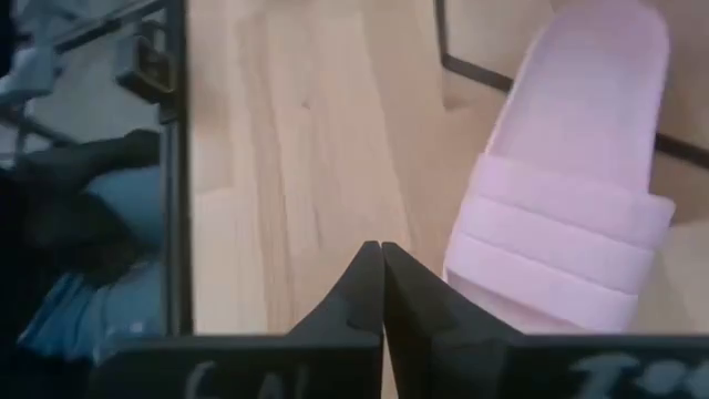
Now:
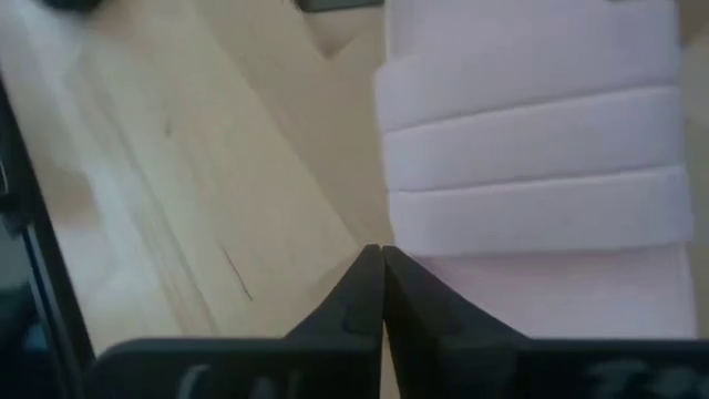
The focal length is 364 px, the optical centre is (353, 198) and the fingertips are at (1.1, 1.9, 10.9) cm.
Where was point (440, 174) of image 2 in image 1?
[494, 234]
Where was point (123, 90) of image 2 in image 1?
[281, 57]
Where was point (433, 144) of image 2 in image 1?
[498, 215]
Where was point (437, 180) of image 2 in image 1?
[491, 237]
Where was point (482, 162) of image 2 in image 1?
[525, 241]
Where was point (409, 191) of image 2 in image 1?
[472, 237]
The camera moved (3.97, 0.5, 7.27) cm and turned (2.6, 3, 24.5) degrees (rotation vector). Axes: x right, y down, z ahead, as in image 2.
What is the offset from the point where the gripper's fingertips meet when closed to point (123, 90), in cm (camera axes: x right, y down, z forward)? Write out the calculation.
In image 1: (281, 57)
Lens distortion: small
With the camera's turn undone = (281, 57) rotated by (-2.6, -3, -24.5) degrees = (214, 119)
Shift in x = 214 - 123 = 91 px
Pixels from centre = 214 - 353 = -139 px
Depth = (focal length * move right - pixels from centre * move ahead) / shift = (364 * 3.97 - (-139) * 7.27) / 91 = (1445.08 - (-1010.53)) / 91 = 2455.61 / 91 = 27.0 cm
Right of the camera ~ -17.3 cm
Down from the camera ~ -8.2 cm
Offset = (right, down, depth) - fingertips = (-17.3, -8.2, 27.0) - (1.1, 1.9, 10.9) = (-18.4, -10.1, 16.1) cm
If I closed now, would that point be between the fingertips? no
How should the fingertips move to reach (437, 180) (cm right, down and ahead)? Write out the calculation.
In image 1: (491, 237)
Lens distortion: too large to triangulate
Estimated depth ~ 12.2 cm
Right of the camera = (x - centre x) * depth / focal length = (437 - 353) * 12.2 / 364 = 2.8 cm
Down from the camera = (y - centre y) * depth / focal length = (180 - 198) * 12.2 / 364 = -0.6 cm
Offset = (right, down, depth) - fingertips = (2.8, -0.6, 12.2) - (1.1, 1.9, 10.9) = (1.7, -2.5, 1.3) cm
If I closed now, would that point be between the fingertips? no
